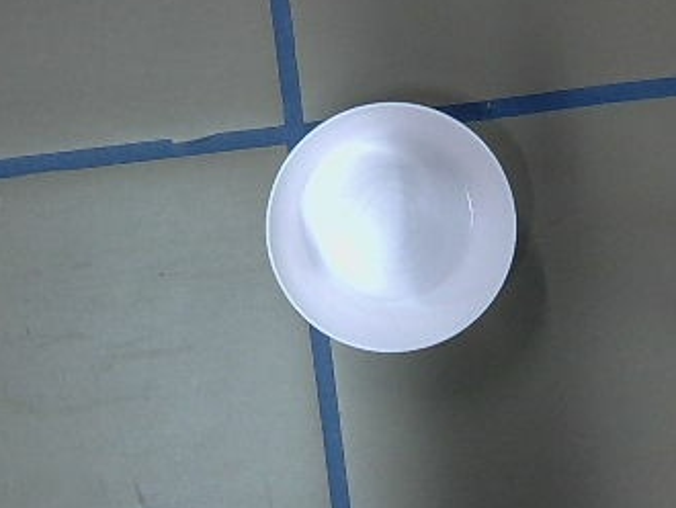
What's the camera depth reading for point (48, 66) in centimetres?
=> 49.5
does the camera sit more than 100 cm from point (564, 3)
Return a boolean.
=> false
Camera-to-point (398, 447) range in centimetres?
=> 51.2
I want to know how far point (468, 242) is from the camera. (in centimetres)
=> 48.4
Given 100 cm, is point (523, 144) nearer the camera than that? Return a boolean.
=> true
For the log: distance between point (425, 9) and point (564, 3) in centimetres?
=> 7.2
